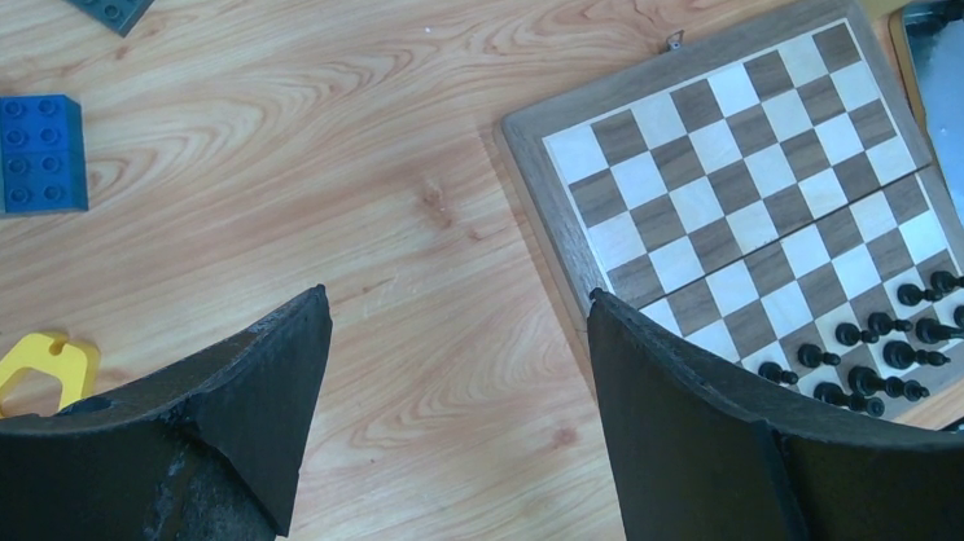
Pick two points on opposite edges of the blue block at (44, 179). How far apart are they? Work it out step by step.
Physical size ≈ 3.3 cm
Edge pixels: (44, 151), (46, 212)
Size in the image = √((46 − 44)² + (212 − 151)²) = 61 px
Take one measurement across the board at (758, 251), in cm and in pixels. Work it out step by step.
Physical size ≈ 24.0 cm
Edge pixels: (678, 51), (812, 387)
Size in the image = √((812 − 678)² + (387 − 51)²) = 362 px
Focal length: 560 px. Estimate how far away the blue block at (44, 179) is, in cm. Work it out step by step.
Depth = focal length × physical size / size in the image = 560 × 3.3 / 61 = 30.3 cm
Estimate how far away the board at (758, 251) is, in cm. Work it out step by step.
Depth = focal length × physical size / size in the image = 560 × 24.0 / 362 = 37.1 cm
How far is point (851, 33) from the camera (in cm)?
39.8
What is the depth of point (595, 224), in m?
0.350
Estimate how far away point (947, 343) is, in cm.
38.8
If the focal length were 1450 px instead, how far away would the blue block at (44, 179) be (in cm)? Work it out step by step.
Depth = focal length × physical size / size in the image = 1450 × 3.3 / 61 = 78.4 cm
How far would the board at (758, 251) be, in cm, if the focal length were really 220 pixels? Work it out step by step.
Depth = focal length × physical size / size in the image = 220 × 24.0 / 362 = 14.6 cm
